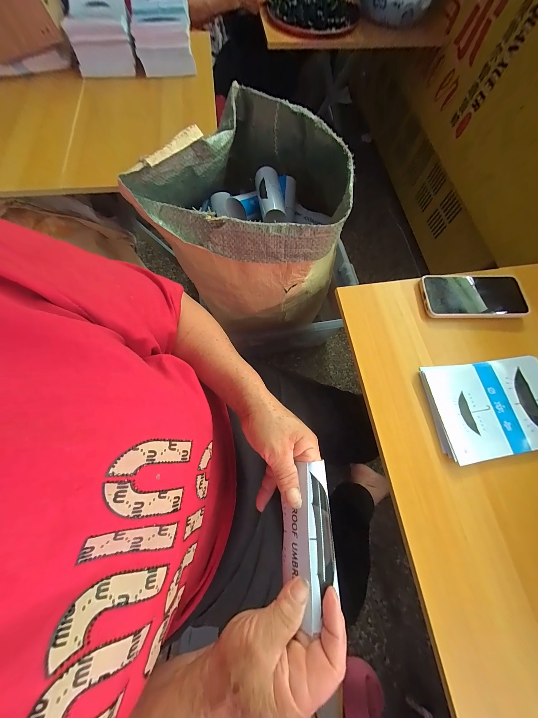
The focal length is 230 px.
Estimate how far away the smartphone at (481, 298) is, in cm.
37.5
